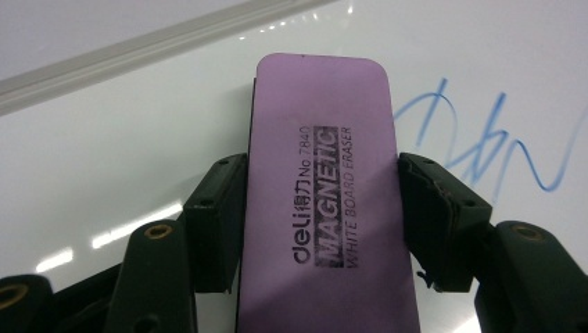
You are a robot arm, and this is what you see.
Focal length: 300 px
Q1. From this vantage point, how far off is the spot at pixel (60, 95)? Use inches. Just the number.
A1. 5.3

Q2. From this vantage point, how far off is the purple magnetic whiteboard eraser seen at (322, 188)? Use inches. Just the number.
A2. 3.4

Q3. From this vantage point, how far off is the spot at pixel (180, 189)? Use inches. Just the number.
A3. 4.8

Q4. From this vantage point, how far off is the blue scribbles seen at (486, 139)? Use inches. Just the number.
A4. 5.5

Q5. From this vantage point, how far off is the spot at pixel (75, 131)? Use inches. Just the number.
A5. 5.0

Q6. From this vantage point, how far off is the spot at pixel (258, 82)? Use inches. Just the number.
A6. 3.9

